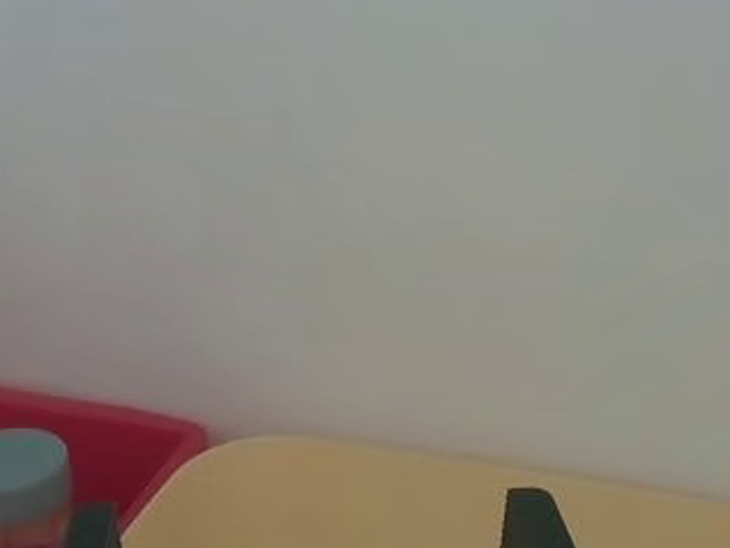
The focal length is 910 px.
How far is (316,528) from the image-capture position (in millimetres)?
424

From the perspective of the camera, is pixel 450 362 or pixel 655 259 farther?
pixel 450 362

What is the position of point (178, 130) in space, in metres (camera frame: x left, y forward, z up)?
(0.085, 0.409, 0.065)

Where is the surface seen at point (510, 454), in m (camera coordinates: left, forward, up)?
(-0.066, 0.418, -0.083)

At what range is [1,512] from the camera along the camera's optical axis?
0.360 meters

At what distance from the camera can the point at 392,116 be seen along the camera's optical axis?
379mm

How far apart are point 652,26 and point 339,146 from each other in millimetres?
128

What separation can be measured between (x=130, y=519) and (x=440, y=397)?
0.151 metres

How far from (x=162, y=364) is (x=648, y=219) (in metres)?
0.237

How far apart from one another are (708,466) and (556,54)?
18.4 centimetres

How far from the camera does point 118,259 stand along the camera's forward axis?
1.437 feet

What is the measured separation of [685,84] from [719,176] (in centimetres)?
3.7

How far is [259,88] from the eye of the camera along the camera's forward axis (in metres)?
0.392

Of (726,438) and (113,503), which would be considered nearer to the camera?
(726,438)

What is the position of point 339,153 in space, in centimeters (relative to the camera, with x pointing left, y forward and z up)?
(1.2, 39.2, 5.1)

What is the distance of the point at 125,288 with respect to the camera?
442 mm

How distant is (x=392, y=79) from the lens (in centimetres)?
37.3

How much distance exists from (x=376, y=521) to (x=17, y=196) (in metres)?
0.236

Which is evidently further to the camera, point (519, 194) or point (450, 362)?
point (450, 362)

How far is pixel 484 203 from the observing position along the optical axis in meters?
0.382

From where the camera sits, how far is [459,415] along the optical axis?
16.52 inches
